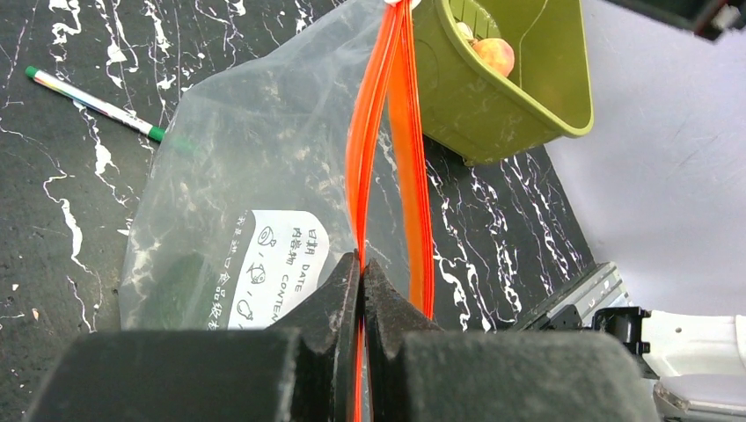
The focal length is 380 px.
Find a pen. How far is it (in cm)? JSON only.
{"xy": [113, 112], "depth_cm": 33.2}
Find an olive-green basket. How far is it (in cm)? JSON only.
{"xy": [493, 114], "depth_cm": 45.1}
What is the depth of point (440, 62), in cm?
41.1
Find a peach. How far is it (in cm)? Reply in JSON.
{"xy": [493, 48], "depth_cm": 56.9}
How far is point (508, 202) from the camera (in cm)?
61.9
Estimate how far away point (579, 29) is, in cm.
56.7
